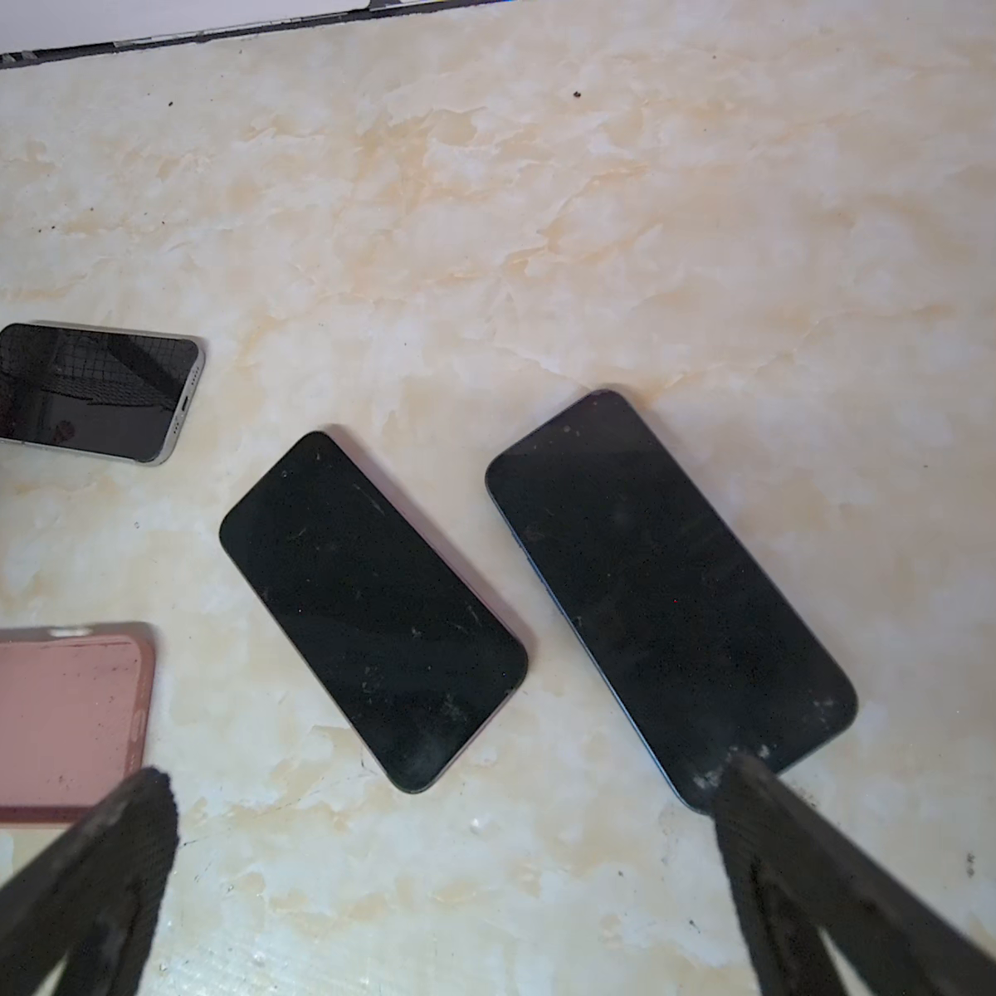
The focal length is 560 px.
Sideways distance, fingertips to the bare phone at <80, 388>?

For the bare phone at <80, 388>: 0.203 m left.

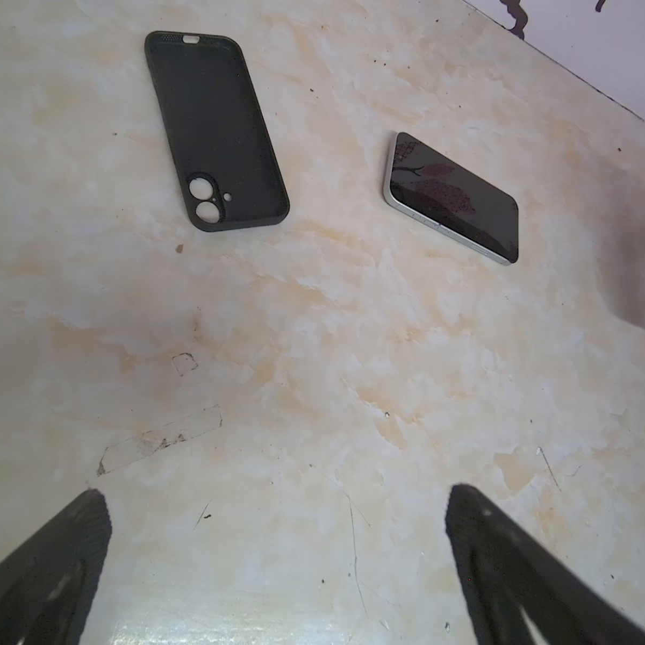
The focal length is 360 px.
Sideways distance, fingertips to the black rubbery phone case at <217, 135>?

For the black rubbery phone case at <217, 135>: 0.039 m left.

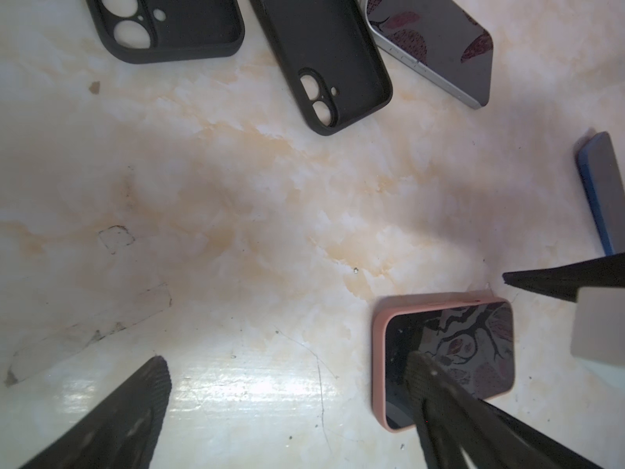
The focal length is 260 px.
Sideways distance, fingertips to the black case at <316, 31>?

For the black case at <316, 31>: 0.023 m right.

